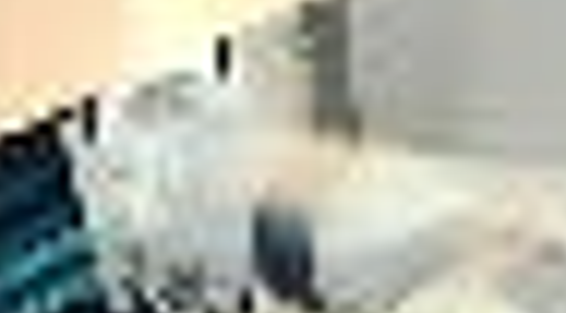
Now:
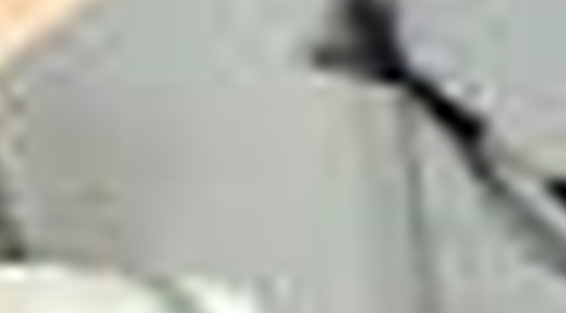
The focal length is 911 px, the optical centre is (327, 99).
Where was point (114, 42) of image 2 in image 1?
out of view
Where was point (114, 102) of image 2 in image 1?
[486, 62]
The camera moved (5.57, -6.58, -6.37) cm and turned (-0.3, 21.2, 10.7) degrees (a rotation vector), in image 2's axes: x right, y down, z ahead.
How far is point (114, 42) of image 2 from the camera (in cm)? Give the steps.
In image 1: out of view, so can't triangulate
Depth by eye ~ 140.0 cm
